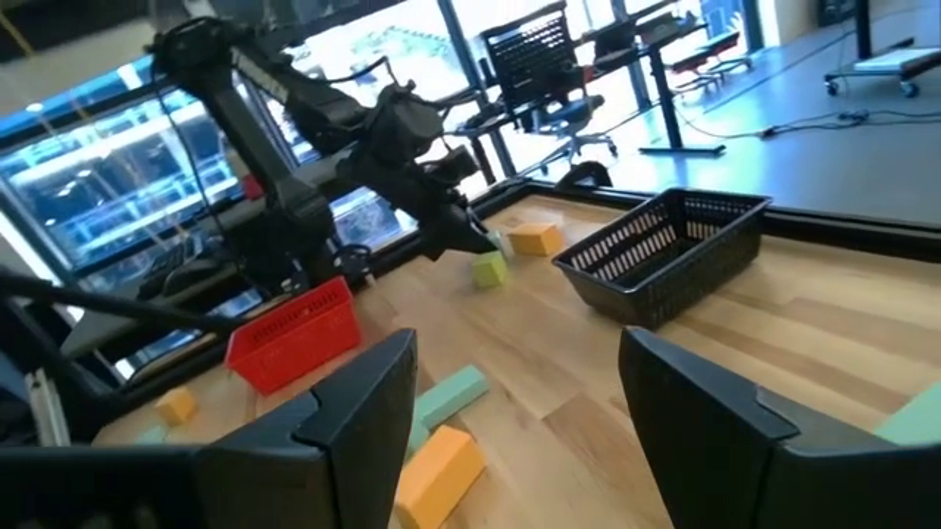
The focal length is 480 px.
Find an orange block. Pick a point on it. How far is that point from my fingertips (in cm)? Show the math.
Where the fingertips would meet: pixel (525, 346), depth ≈ 10.9 cm
Orange block: pixel (537, 240), depth ≈ 59.4 cm
Forward = object depth - fingertip depth = 59.4 - 10.9 = 48.5 cm
Right of the fingertips ≈ 6.1 cm
Down from the fingertips ≈ -5.0 cm
Distance = √(forward² + right² + down²) = √(48.5² + 6.1² + (-5.0)²) = 49.1 cm
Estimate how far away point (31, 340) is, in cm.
59.4
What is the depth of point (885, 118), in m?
2.636
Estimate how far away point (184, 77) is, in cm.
60.4
